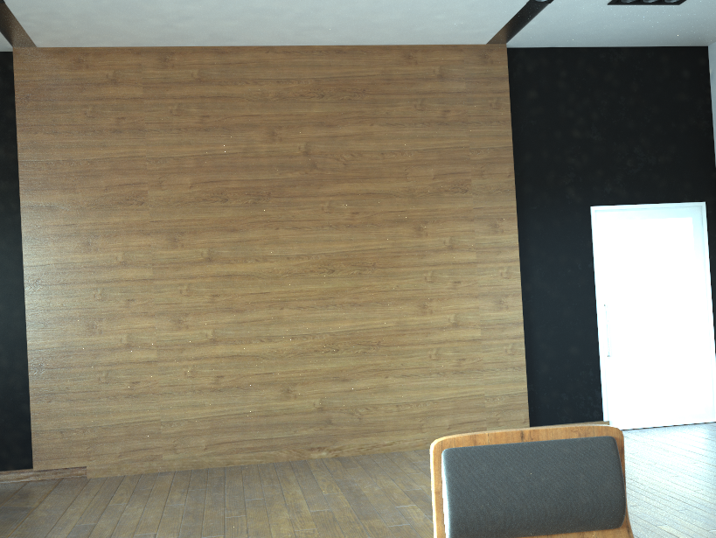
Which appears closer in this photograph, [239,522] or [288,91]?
[239,522]

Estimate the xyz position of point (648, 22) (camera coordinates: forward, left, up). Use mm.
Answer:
(7013, -2583, 2194)

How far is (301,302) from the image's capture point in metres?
6.92

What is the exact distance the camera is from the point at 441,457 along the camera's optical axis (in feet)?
4.98

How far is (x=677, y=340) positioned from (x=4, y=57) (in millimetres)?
6763

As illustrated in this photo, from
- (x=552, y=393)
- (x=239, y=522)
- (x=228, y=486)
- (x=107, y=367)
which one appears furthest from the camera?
(x=552, y=393)

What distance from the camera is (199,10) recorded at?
238 inches

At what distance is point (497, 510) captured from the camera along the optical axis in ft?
4.91

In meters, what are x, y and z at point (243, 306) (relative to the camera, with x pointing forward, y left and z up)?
(6.83, 1.02, -0.33)

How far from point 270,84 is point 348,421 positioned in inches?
122

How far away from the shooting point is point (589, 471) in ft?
5.03

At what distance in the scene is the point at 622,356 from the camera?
7557 mm

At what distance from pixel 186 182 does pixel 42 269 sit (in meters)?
1.44

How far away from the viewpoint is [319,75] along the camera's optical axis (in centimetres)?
705

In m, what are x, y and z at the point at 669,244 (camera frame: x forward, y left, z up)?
(7.69, -3.06, 0.24)

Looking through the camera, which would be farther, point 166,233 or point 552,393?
point 552,393

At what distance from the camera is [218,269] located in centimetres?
681

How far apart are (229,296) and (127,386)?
117cm

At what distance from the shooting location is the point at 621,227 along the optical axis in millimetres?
7618

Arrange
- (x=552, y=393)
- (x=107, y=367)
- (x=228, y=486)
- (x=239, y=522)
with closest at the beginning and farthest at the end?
(x=239, y=522), (x=228, y=486), (x=107, y=367), (x=552, y=393)

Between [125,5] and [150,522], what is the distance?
12.4 feet

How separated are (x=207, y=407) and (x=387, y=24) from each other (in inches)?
144
